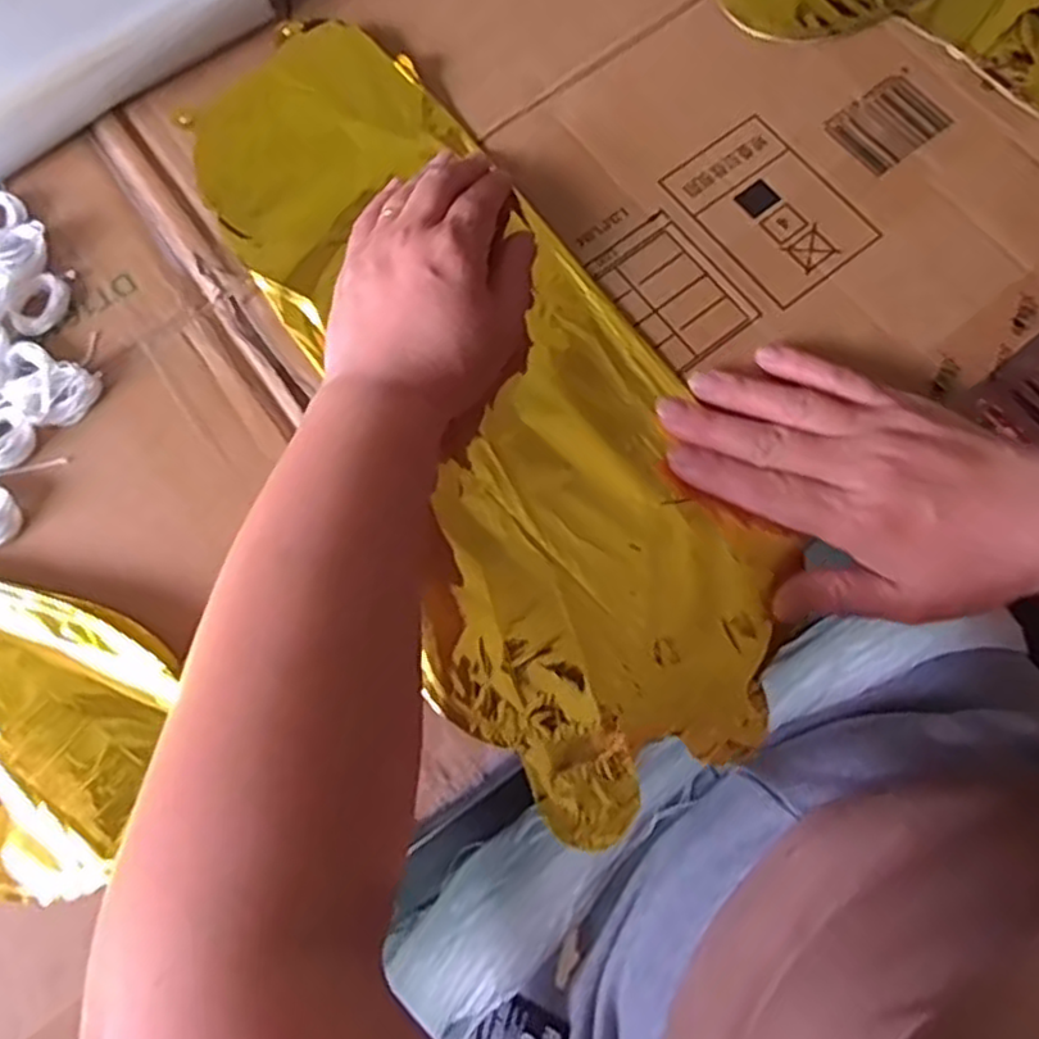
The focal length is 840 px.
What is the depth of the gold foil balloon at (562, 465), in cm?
39.2
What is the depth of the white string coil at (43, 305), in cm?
39.9
